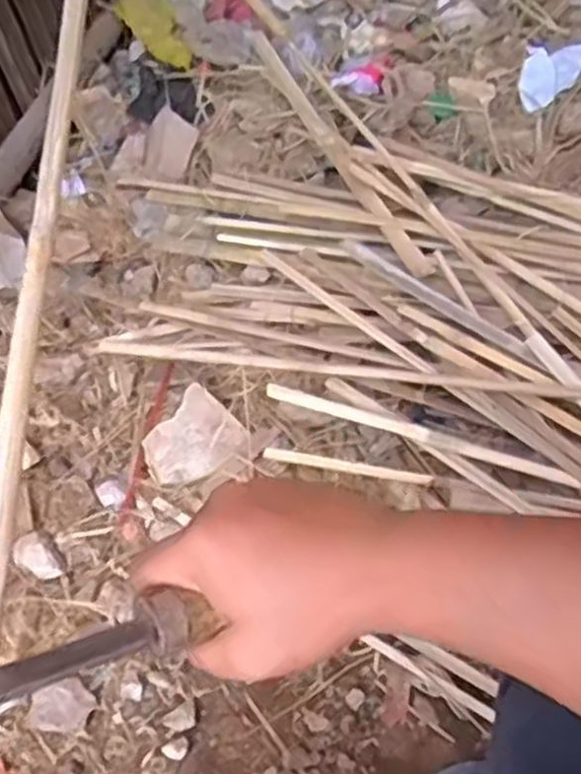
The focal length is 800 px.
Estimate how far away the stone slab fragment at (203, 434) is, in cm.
87.7
